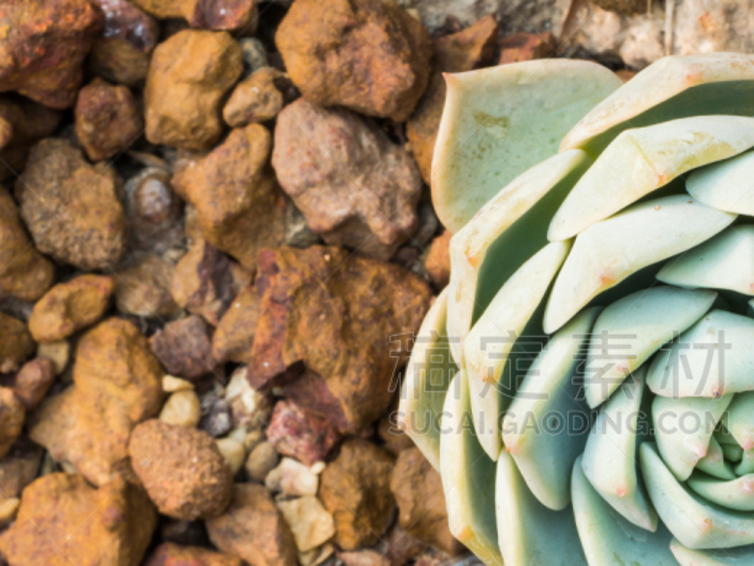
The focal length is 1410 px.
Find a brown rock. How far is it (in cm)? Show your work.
Location: (335, 329)
Edges: (310, 248), (362, 424)
Apparent size = sqrt((362 - 310)**2 + (424 - 248)**2) = 184 px
Actual size ~ 3.8 cm
Depth = focal length * actual size / apparent size = 1410 * 3.8 / 184 = 29.1 cm
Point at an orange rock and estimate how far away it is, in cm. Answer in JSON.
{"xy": [75, 550], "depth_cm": 28.6}
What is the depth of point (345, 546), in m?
0.303
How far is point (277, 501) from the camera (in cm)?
30.4
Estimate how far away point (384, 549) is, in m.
0.305
